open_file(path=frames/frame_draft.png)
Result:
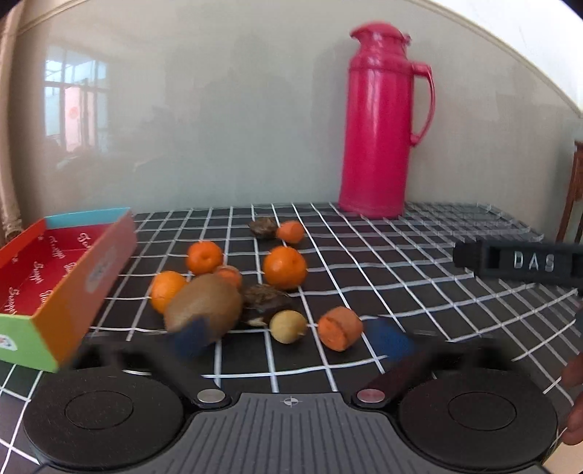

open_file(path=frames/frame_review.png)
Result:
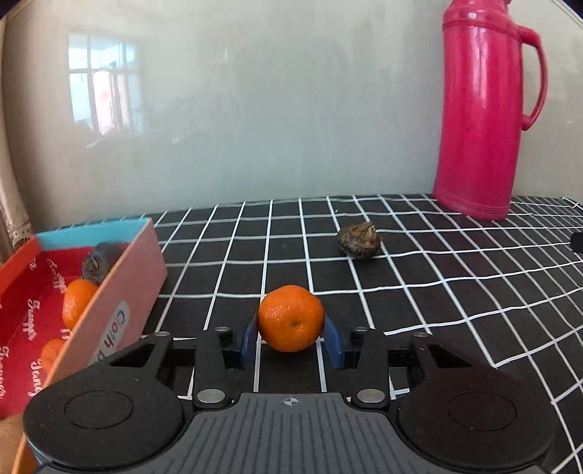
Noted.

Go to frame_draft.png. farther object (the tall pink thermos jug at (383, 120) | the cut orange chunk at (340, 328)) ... The tall pink thermos jug
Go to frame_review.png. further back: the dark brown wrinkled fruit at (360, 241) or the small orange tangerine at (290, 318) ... The dark brown wrinkled fruit
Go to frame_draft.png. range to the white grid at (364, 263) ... 33.3 cm
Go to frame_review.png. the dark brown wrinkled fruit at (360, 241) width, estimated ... 3.8 cm
